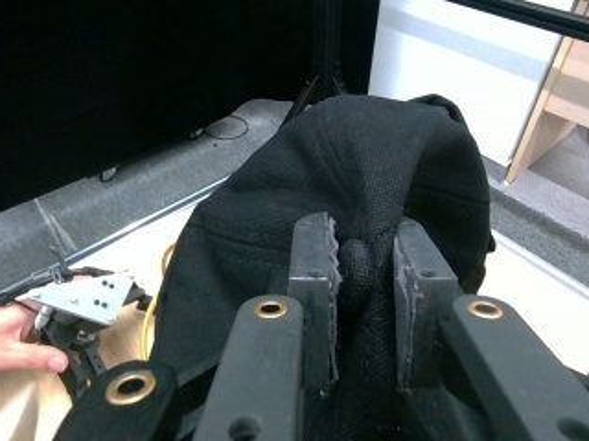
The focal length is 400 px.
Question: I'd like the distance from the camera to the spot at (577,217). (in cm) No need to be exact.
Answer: About 138 cm

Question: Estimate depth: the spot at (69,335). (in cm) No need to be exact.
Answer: About 39 cm

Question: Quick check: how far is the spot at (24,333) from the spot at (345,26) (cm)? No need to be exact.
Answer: About 152 cm

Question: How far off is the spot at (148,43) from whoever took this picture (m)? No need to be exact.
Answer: About 1.37 m

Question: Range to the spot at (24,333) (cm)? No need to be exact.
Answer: About 40 cm

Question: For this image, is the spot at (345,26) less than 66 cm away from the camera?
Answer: Nope

